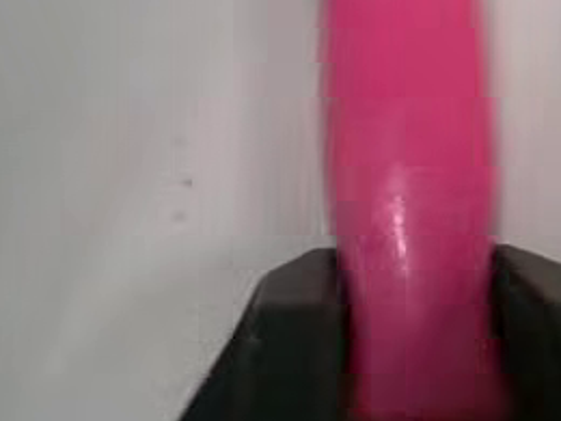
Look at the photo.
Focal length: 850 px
| estimated 3D distance, the spot at pixel 264,221 to the spot at pixel 300,193 (centimeters) | 0.6 |
| distance camera to the spot at pixel 411,249 (centimeters) | 8.9 |
| deeper of the spot at pixel 542,385 and the handle near 402,115 | handle near 402,115 |
| distance the handle near 402,115 to the spot at pixel 518,171 (centimeters) | 2.0 |
| est. distance the spot at pixel 9,268 to the spot at pixel 411,249 (centimeters) | 4.9 |
| distance from the spot at pixel 542,385 to the spot at pixel 33,385 (centimeters) | 5.8 |
